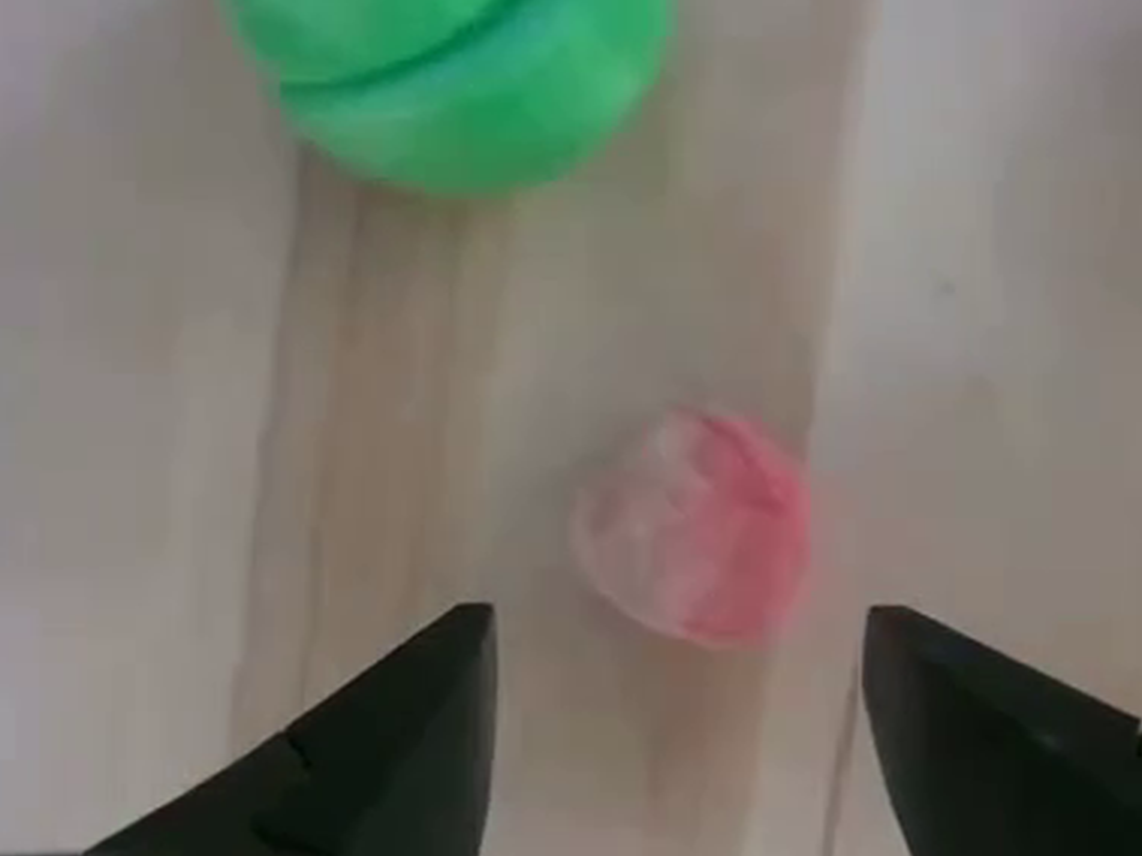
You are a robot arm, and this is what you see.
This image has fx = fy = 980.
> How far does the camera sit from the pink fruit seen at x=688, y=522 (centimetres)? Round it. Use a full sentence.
The pink fruit seen at x=688, y=522 lies at roughly 13 centimetres from the camera.
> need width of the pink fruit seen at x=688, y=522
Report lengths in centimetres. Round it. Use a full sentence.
The estimated width of the pink fruit seen at x=688, y=522 is 3 centimetres.
